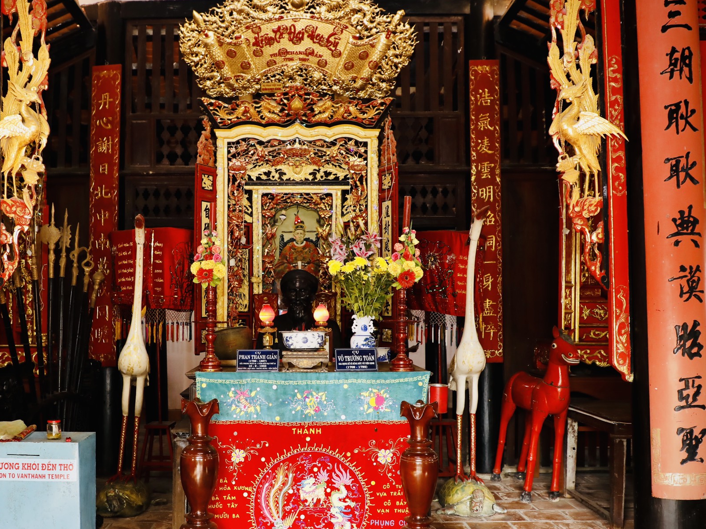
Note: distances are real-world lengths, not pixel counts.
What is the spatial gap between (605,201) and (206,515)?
2.51 meters

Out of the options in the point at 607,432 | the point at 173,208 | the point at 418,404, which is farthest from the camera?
the point at 173,208

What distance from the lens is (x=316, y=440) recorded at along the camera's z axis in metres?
3.19

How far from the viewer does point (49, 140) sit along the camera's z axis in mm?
5802

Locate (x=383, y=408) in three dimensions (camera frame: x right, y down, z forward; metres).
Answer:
(0.15, 0.74, 3.23)

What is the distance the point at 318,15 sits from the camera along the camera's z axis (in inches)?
210

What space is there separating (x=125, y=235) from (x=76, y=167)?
1210 mm

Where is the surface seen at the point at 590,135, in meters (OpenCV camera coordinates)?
(1.17, -0.64, 3.34)

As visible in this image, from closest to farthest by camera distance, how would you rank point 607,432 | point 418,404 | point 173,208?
point 418,404 < point 607,432 < point 173,208

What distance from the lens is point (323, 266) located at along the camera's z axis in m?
5.47

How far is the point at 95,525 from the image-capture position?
313 cm

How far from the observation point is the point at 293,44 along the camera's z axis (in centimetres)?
543

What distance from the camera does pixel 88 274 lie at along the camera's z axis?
16.8 ft

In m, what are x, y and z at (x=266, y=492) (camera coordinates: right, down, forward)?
(-0.45, 1.18, 3.17)

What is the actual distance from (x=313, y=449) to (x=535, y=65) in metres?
4.51

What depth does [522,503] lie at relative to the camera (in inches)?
194

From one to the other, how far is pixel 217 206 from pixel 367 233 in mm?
1310

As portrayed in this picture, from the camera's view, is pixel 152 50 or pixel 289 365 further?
pixel 152 50

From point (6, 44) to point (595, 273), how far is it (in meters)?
3.22

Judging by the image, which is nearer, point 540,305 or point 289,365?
point 289,365

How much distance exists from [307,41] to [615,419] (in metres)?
3.80

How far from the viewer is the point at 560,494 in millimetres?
5134
